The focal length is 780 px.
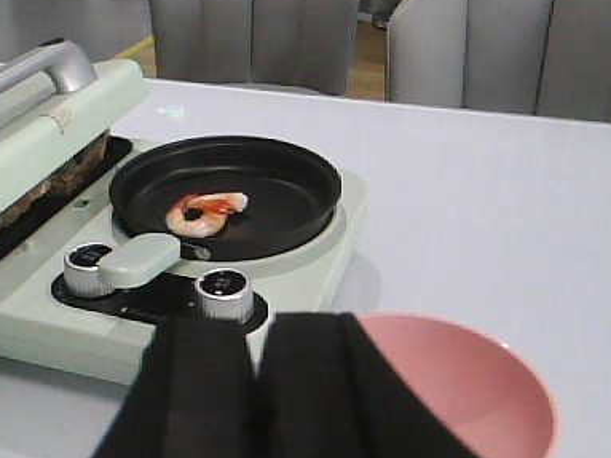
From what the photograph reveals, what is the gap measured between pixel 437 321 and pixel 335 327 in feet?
1.156

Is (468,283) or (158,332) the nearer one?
(158,332)

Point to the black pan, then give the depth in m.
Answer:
(279, 200), 0.580 m

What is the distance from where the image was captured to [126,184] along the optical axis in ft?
1.836

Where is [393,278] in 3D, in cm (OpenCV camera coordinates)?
(6.5, 3.7, 60.3)

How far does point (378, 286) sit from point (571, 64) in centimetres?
84.1

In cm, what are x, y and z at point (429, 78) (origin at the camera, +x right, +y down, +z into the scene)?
(20.3, -24.6, 129.2)

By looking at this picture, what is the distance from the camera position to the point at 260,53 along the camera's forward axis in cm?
184.0

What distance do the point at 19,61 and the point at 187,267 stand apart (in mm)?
180

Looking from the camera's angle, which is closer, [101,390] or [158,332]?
[158,332]

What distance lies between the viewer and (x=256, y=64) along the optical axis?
6.095 ft

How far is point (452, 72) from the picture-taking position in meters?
1.305

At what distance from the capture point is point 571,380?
512 millimetres

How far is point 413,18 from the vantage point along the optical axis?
1.259m

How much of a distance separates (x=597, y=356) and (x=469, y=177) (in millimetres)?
260

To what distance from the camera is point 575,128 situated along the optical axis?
0.872 m

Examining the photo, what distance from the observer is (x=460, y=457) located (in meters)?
0.082

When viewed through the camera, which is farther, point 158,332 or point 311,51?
point 311,51
